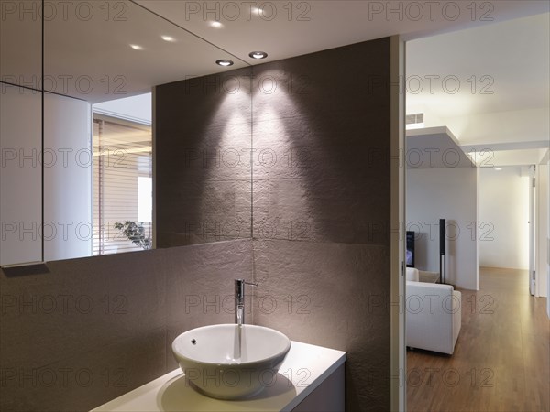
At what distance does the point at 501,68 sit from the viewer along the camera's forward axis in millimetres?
3326

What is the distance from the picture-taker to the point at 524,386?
10.4 feet

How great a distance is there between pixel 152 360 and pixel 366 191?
1124 millimetres

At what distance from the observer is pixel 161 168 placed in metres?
1.66

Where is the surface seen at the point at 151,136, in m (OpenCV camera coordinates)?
(-0.51, -0.29, 1.61)

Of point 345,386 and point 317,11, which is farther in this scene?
point 345,386

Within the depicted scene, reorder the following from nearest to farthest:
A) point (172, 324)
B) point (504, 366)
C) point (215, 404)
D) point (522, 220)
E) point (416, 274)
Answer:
point (215, 404)
point (172, 324)
point (504, 366)
point (416, 274)
point (522, 220)

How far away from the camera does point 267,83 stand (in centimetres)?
201

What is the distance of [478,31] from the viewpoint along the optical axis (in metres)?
2.66

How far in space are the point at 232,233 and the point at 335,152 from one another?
2.17ft

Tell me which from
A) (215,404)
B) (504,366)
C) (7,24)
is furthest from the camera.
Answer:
(504,366)

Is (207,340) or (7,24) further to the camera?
(207,340)

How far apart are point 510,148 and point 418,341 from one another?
8.94ft

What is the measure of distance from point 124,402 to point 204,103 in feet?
4.34

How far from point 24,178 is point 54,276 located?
0.31m

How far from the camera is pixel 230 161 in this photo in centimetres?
200

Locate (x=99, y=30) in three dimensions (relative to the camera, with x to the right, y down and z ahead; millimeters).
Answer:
(-624, -624, 1391)

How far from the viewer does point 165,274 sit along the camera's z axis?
1.60m

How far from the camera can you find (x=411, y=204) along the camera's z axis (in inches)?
283

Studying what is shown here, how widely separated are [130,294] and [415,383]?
9.05ft

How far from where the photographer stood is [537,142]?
14.8ft

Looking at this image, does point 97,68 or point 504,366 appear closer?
point 97,68

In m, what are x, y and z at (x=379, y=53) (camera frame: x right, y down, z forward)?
(0.46, -0.66, 1.70)
